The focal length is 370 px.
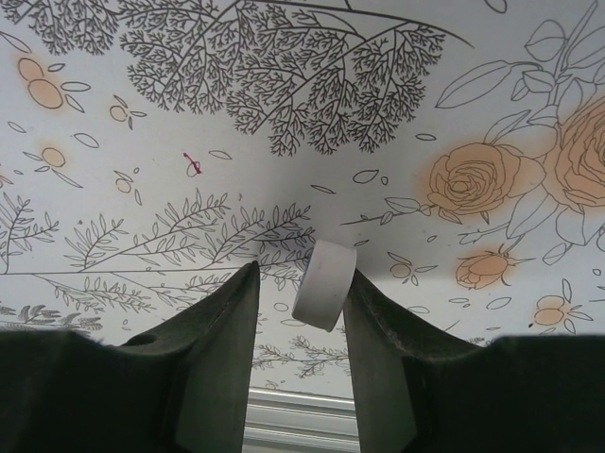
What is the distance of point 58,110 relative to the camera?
0.406 ft

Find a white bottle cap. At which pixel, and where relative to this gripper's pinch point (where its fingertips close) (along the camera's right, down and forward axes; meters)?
(323,284), offset (0.008, 0.001, -0.021)

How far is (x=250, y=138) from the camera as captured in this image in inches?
4.74

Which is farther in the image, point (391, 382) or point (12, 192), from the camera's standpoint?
point (12, 192)

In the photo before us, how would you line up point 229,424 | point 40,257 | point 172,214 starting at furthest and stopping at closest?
point 40,257
point 172,214
point 229,424

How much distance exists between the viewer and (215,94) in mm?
114

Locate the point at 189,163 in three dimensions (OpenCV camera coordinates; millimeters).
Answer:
(-40, -21, 129)

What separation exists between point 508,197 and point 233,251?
0.334 ft

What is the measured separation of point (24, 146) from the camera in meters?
0.134

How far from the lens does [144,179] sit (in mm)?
136

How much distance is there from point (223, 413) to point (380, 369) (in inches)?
1.48

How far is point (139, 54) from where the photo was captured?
10.9 centimetres

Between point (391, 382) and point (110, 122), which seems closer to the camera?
point (391, 382)

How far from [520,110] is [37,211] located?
0.180 meters

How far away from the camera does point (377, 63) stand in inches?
4.03

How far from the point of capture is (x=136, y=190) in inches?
5.48

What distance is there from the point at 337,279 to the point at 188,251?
0.065 m

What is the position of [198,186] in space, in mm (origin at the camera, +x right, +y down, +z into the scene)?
(-38, -14, 134)
